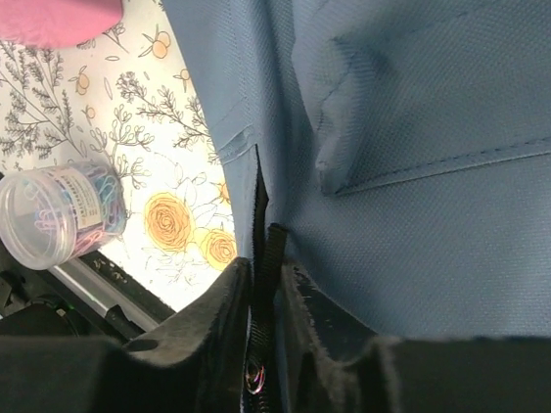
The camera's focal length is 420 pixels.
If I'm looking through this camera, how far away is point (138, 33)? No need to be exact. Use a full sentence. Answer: The depth at point (138, 33) is 10 inches.
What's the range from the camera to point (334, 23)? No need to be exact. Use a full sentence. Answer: Point (334, 23) has a depth from the camera of 4 inches.
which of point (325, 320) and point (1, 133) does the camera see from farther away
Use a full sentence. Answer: Of point (325, 320) and point (1, 133), the one sitting further away is point (1, 133).
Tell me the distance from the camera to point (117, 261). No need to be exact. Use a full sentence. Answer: Seen from the camera, point (117, 261) lies at a depth of 12 inches.
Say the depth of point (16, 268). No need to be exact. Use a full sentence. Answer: The depth of point (16, 268) is 13 inches.
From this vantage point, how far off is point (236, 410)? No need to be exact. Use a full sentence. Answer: Relative to the camera, point (236, 410) sits at a depth of 4 inches.
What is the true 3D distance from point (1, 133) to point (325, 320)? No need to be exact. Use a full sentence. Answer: Point (1, 133) and point (325, 320) sit about 13 inches from each other.
